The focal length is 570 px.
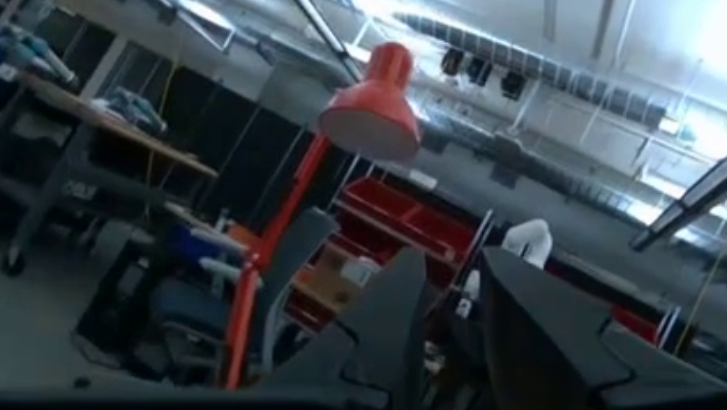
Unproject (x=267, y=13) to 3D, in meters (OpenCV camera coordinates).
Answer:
(-0.726, -1.464, 4.358)

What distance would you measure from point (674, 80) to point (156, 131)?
9.819 ft

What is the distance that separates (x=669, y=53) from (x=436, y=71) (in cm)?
154.0

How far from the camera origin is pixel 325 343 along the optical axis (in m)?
0.068

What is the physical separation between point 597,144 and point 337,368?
406.8 cm

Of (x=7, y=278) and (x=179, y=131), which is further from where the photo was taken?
(x=179, y=131)

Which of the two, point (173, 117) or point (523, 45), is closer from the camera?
point (523, 45)

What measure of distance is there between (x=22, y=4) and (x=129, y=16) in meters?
0.680

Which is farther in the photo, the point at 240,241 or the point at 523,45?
the point at 523,45

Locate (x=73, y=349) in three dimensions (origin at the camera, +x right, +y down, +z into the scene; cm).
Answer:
(-124.7, 61.8, 259.0)

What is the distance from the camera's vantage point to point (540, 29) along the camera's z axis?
3257 mm

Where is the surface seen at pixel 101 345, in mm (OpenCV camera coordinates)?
(-1134, 608, 2603)

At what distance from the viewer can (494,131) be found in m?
4.047

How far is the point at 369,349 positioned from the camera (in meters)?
0.066

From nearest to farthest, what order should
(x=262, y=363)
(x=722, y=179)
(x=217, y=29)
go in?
(x=262, y=363), (x=722, y=179), (x=217, y=29)

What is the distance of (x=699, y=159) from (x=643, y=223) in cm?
69.8

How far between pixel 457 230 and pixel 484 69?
44.44 inches

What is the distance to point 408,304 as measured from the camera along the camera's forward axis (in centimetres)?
7.7

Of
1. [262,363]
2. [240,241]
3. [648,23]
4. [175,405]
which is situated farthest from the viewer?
[648,23]

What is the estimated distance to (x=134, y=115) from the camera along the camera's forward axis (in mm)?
3388

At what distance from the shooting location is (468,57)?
12.307 feet

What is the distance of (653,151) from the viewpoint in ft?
12.019

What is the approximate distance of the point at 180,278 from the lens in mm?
2426
